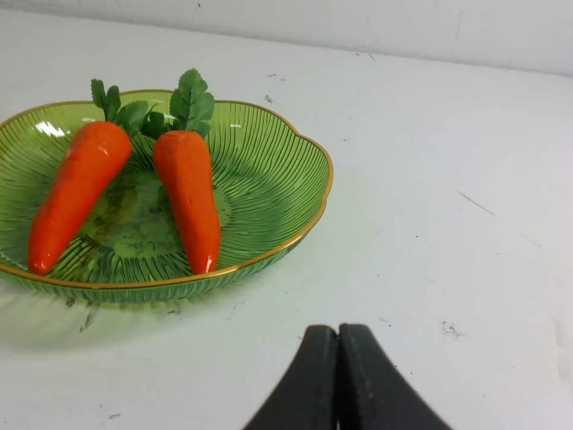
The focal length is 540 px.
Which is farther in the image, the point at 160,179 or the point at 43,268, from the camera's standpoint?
the point at 160,179

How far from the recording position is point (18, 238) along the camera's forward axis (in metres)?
0.36

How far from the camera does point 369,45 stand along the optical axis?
2.384 feet

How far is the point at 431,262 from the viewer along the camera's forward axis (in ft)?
1.24

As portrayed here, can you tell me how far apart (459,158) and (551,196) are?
3.51 inches

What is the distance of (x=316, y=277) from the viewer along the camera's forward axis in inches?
14.09

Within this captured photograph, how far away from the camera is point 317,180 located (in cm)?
39.0

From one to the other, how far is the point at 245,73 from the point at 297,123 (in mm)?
134

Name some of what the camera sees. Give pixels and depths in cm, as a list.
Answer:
- green plate [279, 155]: 43.3 cm

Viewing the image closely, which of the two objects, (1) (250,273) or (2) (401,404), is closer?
(2) (401,404)

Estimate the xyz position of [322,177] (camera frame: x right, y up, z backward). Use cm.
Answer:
(2.6, 2.7, -38.7)

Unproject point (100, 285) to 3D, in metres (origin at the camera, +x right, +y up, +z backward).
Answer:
(-0.094, -0.036, -0.282)

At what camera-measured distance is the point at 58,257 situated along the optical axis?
338 mm

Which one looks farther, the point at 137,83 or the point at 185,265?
the point at 137,83

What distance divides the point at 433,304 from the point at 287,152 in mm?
165

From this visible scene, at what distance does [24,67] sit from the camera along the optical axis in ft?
1.96

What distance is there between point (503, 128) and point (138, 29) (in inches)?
18.67

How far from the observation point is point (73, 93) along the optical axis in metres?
0.56
